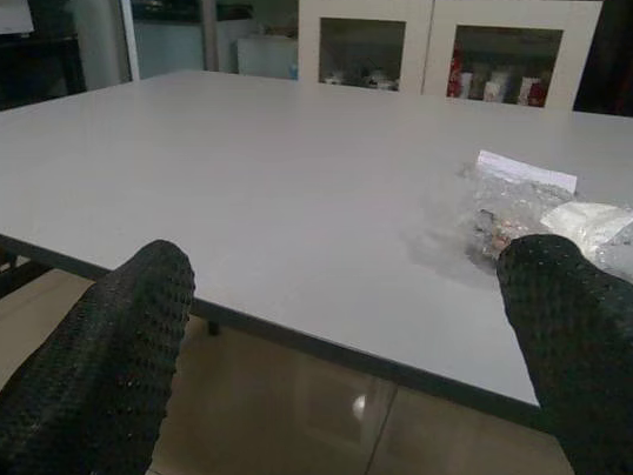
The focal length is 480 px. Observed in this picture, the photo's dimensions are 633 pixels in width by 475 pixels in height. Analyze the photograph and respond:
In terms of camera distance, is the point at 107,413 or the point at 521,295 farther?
the point at 521,295

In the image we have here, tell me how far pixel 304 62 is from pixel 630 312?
136.0cm

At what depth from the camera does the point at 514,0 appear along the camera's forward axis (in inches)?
42.89

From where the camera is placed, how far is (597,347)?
7.1 cm

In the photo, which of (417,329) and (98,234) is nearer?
(417,329)

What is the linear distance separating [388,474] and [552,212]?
0.811 m

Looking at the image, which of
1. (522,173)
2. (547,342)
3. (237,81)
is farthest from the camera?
(237,81)

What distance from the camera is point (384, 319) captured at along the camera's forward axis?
29.4 centimetres

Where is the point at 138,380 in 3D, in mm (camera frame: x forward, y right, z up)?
(72, -27, -22)

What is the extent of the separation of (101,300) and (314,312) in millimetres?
231

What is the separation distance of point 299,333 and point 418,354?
0.068m

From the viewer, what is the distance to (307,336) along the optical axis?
28.0 centimetres

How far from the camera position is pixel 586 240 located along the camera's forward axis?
30.6 centimetres

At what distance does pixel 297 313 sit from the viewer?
0.971 ft

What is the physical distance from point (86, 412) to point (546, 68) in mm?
1335

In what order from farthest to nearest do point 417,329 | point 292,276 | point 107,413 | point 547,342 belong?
point 292,276, point 417,329, point 547,342, point 107,413

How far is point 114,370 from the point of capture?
65mm

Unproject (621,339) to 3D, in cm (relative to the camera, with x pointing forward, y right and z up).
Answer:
(6.5, 4.1, -1.4)

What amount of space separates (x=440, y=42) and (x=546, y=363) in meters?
1.241

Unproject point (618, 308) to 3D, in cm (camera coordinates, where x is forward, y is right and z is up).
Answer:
(6.9, 4.3, -1.0)

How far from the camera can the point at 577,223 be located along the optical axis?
31.9 centimetres

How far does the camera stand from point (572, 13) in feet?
3.472

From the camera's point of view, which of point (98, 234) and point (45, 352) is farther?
point (98, 234)
